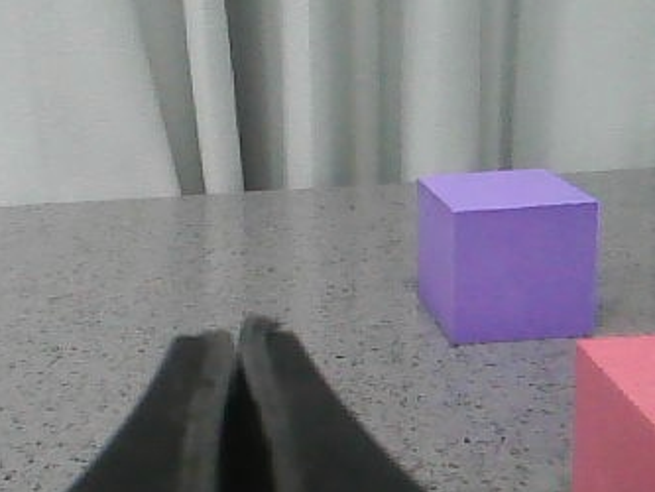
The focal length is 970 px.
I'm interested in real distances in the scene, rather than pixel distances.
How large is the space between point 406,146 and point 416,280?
0.21 meters

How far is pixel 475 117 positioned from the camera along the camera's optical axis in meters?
0.69

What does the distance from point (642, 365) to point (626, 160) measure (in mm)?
450

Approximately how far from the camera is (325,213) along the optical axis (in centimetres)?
62.2

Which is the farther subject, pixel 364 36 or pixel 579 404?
pixel 364 36

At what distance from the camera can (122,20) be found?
62.7cm

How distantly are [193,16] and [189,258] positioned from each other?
0.601ft

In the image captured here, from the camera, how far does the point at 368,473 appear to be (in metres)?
0.08

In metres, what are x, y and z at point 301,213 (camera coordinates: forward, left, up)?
(0.624, 0.016, 0.021)

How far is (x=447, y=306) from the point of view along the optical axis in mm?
432

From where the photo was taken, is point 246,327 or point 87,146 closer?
point 246,327

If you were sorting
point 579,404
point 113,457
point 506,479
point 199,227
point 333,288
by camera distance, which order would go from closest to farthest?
point 113,457
point 579,404
point 506,479
point 333,288
point 199,227

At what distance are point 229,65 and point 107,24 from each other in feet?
0.28

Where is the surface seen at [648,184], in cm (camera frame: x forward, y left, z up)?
(66.2, -20.9, 4.2)

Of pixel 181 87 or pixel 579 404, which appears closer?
pixel 579 404

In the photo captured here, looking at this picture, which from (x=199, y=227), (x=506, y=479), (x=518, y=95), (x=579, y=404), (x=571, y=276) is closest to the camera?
(x=579, y=404)

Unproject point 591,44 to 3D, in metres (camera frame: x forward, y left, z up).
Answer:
(0.672, -0.177, 0.137)

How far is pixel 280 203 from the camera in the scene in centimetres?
64.5

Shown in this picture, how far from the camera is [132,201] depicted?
0.66m

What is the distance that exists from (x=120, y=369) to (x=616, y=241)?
0.946ft

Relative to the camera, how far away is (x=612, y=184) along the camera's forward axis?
2.183 ft

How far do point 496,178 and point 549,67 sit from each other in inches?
9.97

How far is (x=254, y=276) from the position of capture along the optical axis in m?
0.51
